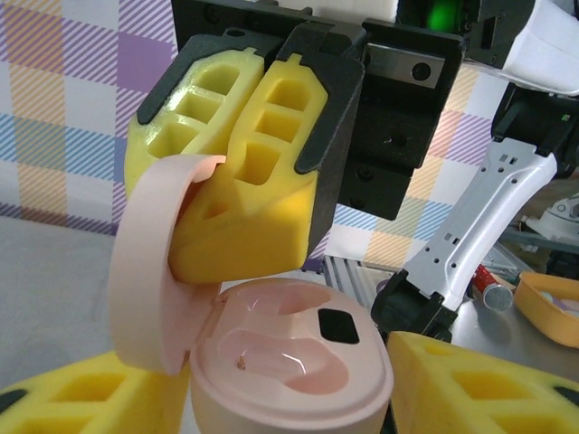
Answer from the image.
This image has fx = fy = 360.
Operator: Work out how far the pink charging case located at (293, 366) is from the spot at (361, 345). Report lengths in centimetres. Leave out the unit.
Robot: 1.4
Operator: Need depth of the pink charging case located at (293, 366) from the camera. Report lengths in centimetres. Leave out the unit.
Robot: 6.9
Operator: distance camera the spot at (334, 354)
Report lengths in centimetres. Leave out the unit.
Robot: 6.8
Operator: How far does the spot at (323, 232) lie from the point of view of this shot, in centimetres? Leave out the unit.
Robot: 10.8
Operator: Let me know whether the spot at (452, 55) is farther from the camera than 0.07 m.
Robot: Yep
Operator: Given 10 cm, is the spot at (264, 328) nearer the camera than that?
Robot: Yep
